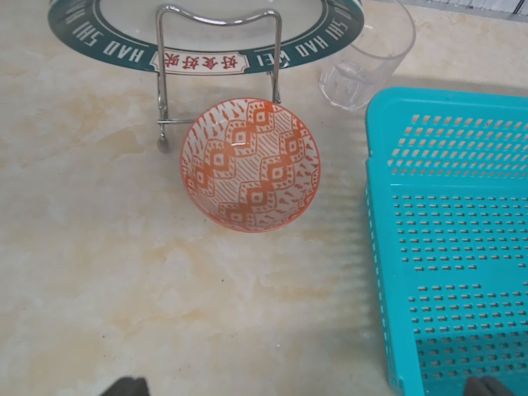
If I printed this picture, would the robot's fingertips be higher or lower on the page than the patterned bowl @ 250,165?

Lower.

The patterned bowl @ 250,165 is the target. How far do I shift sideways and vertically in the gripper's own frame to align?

Left 4.5 cm; down 4.0 cm.

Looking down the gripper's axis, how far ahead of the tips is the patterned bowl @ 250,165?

24.4 cm.

